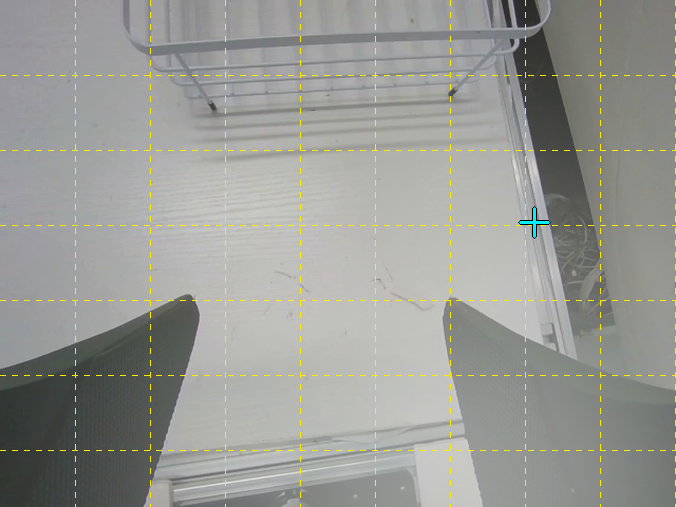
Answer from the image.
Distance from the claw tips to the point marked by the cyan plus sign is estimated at 319 millimeters.
